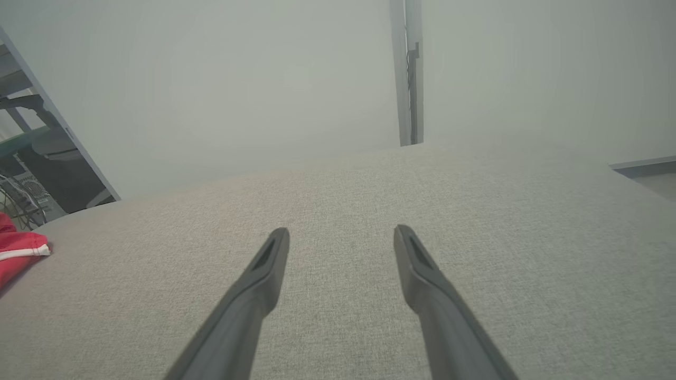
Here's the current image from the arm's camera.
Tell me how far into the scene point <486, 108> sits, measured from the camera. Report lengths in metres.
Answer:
around 0.707 m
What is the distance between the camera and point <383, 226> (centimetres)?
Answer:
around 28.1 cm
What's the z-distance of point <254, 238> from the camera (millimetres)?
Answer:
around 301 mm
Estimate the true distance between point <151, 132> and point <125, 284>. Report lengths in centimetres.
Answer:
around 57.1 cm
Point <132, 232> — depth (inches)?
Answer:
around 14.9 in
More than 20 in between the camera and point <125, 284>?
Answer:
nope
